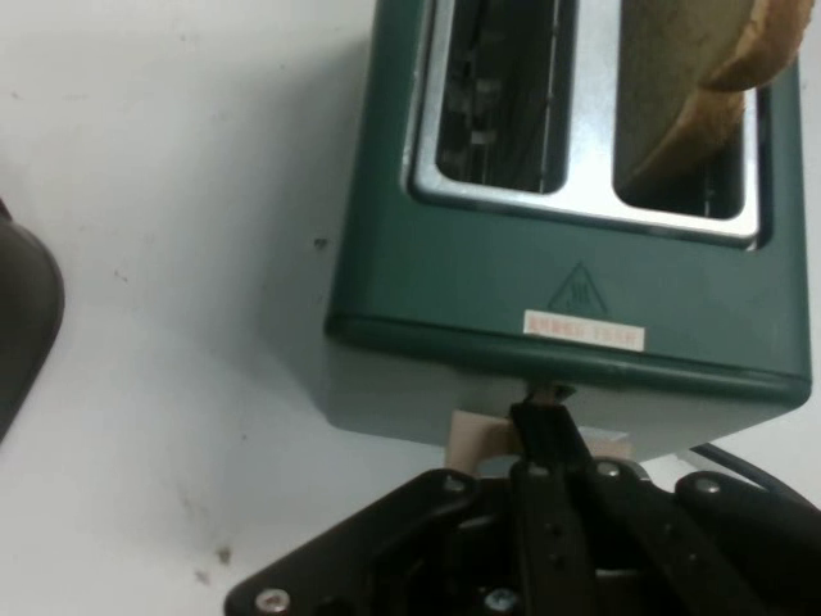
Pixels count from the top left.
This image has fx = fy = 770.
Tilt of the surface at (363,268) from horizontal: 24 degrees
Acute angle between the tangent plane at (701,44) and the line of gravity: 12 degrees
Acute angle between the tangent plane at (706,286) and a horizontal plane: 2 degrees
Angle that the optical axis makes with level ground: 72 degrees
